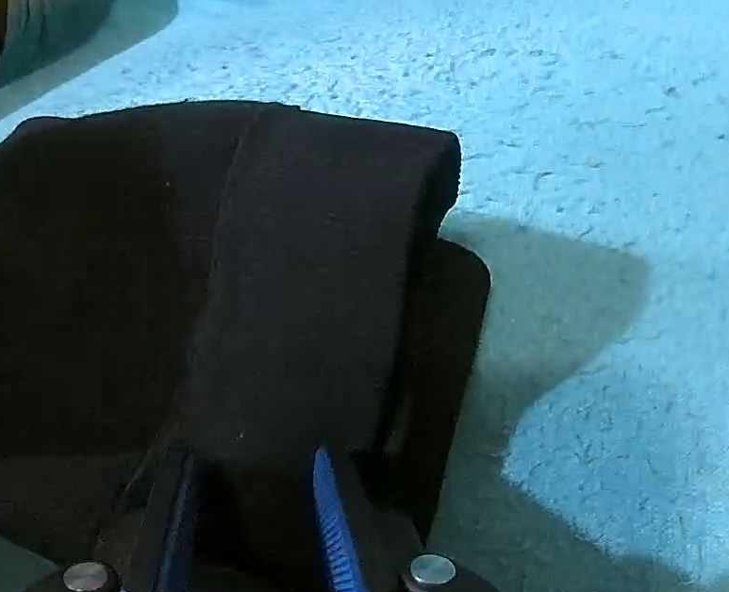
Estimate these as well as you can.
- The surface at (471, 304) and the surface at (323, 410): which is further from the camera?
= surface at (471, 304)
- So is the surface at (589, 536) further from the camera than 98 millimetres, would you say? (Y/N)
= Y
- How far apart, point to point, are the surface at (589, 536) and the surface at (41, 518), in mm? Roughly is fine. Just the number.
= 157
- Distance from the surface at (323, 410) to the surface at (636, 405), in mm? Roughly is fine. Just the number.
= 92
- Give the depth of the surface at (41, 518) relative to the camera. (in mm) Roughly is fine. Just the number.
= 148
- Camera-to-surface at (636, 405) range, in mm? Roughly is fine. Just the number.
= 154
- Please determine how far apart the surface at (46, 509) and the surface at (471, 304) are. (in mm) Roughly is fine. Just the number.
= 148
